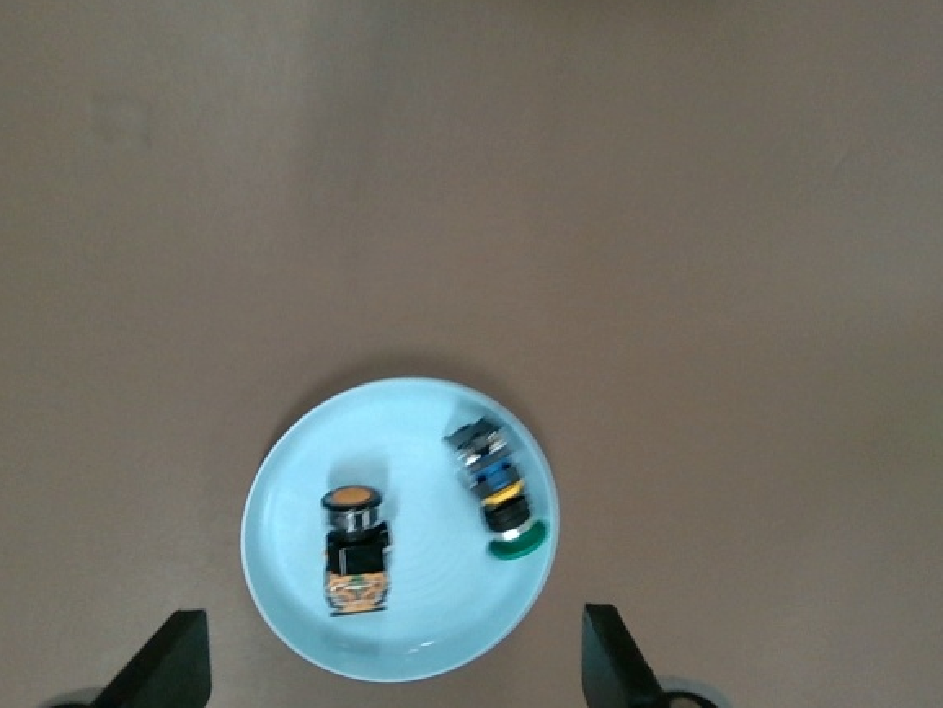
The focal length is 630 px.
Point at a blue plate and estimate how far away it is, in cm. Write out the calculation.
Location: (457, 601)
Endpoints: (242, 530), (557, 530)
Span in pixels = 557 - 242 = 315 px
Actual span: about 18.4 cm
Depth = focal length * actual span / span in pixels = 630 * 18.4 / 315 = 36.8 cm
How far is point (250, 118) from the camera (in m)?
0.338
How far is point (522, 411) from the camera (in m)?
0.392
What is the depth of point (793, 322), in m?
0.418
